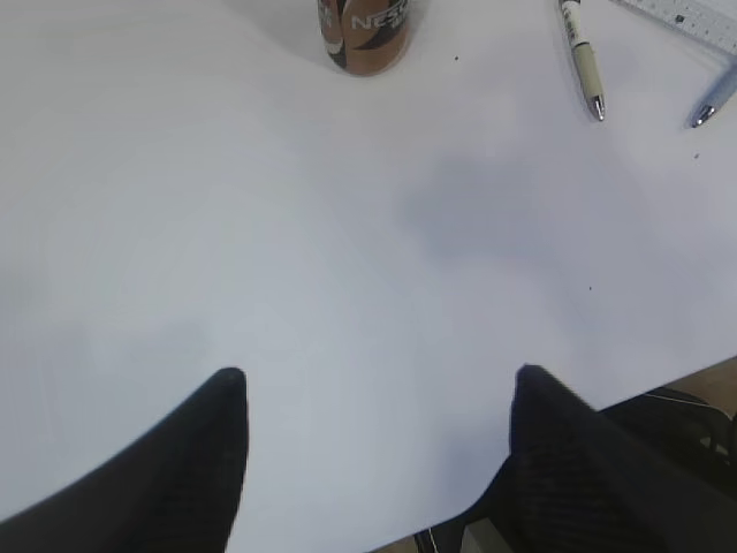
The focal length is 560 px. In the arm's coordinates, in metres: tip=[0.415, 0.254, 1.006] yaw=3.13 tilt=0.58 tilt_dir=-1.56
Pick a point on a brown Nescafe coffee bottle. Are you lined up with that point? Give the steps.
Brown Nescafe coffee bottle: at (364, 31)
Where the gripper would land: (378, 389)
Gap right in the image ≈ -0.009 m
Gap up in the image ≈ 0.206 m
Image right, in the arm's axes = (cos(yaw), sin(yaw)) = (cos(3.13), sin(3.13)) = (-1.000, 0.012)
Image up, in the arm's axes = (-sin(yaw), cos(yaw)) = (-0.012, -1.000)
Move = gap right · image right + gap up · image up = -0.009 · (-1.000, 0.012) + 0.206 · (-0.012, -1.000) = (0.007, -0.206) m
Target = tip + move = (0.415, 0.254) + (0.007, -0.206) = (0.422, 0.048) m
Length of the move = √(0.007² + (-0.206)²) = 0.206 m
Lined up (within 0.02 m)? 0.206 ≥ 0.02, so no
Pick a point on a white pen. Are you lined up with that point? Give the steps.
White pen: at (582, 51)
Where the gripper would land: (378, 389)
Gap right in the image ≈ 0.136 m
Gap up in the image ≈ 0.226 m
Image right, in the arm's axes = (cos(yaw), sin(yaw)) = (cos(3.13), sin(3.13)) = (-1.000, 0.012)
Image up, in the arm's axes = (-sin(yaw), cos(yaw)) = (-0.012, -1.000)
Move = gap right · image right + gap up · image up = 0.136 · (-1.000, 0.012) + 0.226 · (-0.012, -1.000) = (-0.139, -0.224) m
Target = tip + move = (0.415, 0.254) + (-0.139, -0.224) = (0.276, 0.030) m
Length of the move = √((-0.139)² + (-0.224)²) = 0.264 m
Lined up (within 0.02 m)? 0.264 ≥ 0.02, so no
